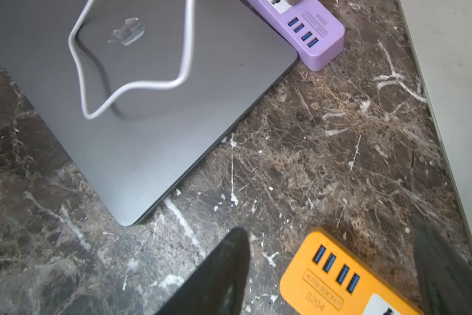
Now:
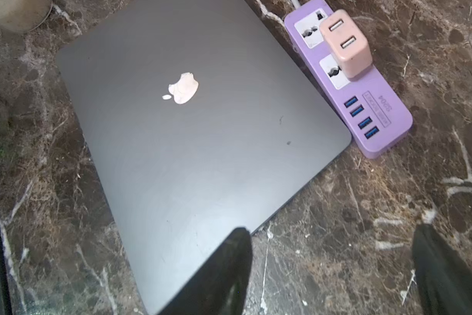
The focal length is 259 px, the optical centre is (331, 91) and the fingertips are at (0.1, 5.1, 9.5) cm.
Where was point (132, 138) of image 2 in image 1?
[79, 83]
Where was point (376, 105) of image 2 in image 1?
[315, 22]
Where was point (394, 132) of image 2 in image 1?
[331, 39]
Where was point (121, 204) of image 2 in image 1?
[76, 142]
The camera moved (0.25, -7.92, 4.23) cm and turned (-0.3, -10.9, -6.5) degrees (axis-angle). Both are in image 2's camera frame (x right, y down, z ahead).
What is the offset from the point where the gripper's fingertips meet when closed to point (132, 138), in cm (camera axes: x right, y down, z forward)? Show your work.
In image 1: (79, 83)
Lens distortion: small
Corrected for the turn = (79, 83) rotated by (0.3, 10.9, 6.5) degrees = (163, 61)
Disparity in y = 61 − 138 = -77 px
Pixels from centre = 61 − 91 = -30 px
Depth = (focal length × move down − pixels from centre × move ahead) / disparity = (259 × (-7.92) − (-30) × 4.23) / (-77) = (-2051.28 − (-126.9)) / (-77) = -1924.38 / (-77) = 25.0 cm
Right of the camera ≈ -19.2 cm
Down from the camera ≈ 4.2 cm
From the fingertips = (right, down, depth) − fingertips = (-19.2, 4.2, 25.0) − (0.1, 5.1, 9.5) = (-19.3, -0.9, 15.5) cm
Between the fingers? no
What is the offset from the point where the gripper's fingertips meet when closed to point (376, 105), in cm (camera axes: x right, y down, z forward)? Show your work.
In image 1: (315, 22)
Lens distortion: small, but non-square pixels can throw off triangulation
Estimated depth ≈ 22.7 cm
Right of the camera = (x − centre x) × depth / focal length = (376 − 331) × 22.7 / 259 = 3.9 cm
Down from the camera = (y − centre y) × depth / focal length = (105 − 91) × 22.7 / 259 = 1.2 cm
From the fingertips = (right, down, depth) − fingertips = (3.9, 1.2, 22.7) − (0.1, 5.1, 9.5) = (3.8, -3.9, 13.2) cm
Between the fingers? no
